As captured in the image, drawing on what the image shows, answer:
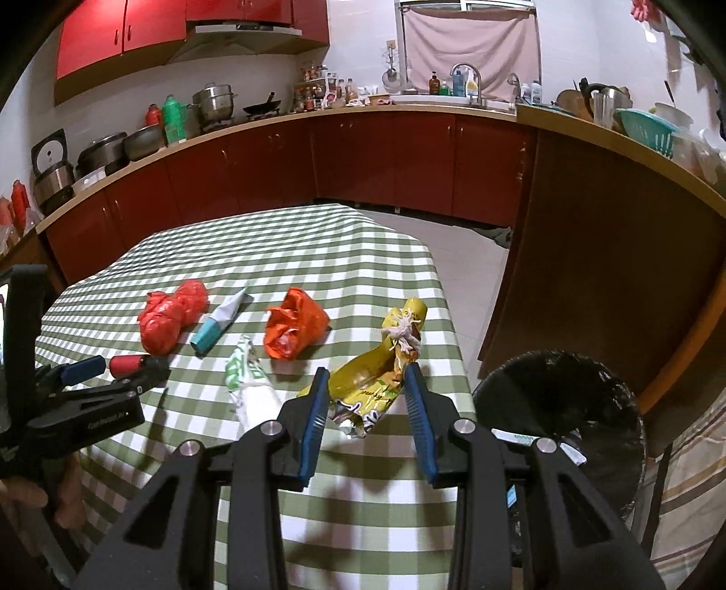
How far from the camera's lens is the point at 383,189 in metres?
1.76

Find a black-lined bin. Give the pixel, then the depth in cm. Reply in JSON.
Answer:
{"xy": [590, 386], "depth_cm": 23.4}

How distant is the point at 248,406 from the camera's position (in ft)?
0.47

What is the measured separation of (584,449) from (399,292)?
0.953 feet

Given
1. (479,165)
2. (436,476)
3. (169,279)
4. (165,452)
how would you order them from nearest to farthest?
(436,476) < (165,452) < (169,279) < (479,165)

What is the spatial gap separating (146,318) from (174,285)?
5.28 inches

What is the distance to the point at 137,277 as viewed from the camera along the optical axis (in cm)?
33.7

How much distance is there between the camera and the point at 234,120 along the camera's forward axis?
4.650 feet

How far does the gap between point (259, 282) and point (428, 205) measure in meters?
1.61

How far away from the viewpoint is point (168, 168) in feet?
3.17

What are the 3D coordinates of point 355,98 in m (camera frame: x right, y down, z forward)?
(-0.085, -1.627, 1.728)

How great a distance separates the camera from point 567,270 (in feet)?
1.57

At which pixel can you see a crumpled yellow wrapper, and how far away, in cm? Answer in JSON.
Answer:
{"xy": [377, 381], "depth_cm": 12.1}

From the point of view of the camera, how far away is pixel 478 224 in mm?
1641

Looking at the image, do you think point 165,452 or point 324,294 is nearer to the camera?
point 165,452

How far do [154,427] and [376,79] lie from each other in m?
2.41

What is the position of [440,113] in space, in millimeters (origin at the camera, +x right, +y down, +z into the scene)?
(414, -1085, 1247)

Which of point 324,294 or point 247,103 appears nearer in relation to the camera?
point 324,294

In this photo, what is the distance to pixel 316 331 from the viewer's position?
0.20m
